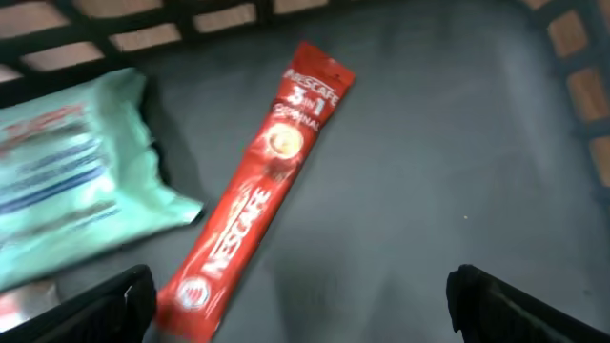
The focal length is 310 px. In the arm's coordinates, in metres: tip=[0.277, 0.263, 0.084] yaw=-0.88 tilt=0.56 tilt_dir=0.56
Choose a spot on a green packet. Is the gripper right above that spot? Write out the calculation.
Green packet: at (88, 200)
Going straight down, the gripper lands at: (293, 249)
Gap right in the image ≈ -0.090 m
Gap up in the image ≈ 0.024 m
Image right, in the arm's axes = (cos(yaw), sin(yaw)) = (cos(-0.88), sin(-0.88)) = (0.637, -0.771)
Image up, in the arm's axes = (-sin(yaw), cos(yaw)) = (0.771, 0.637)
Move = gap right × image right + gap up × image up = -0.090 × (0.637, -0.771) + 0.024 × (0.771, 0.637) = (-0.039, 0.085) m
Target = tip + move = (0.277, 0.263) + (-0.039, 0.085) = (0.238, 0.348) m
Distance to move = √((-0.039)² + 0.085²) = 0.094 m
Lined up (within 0.02 m)? 0.094 ≥ 0.02, so no
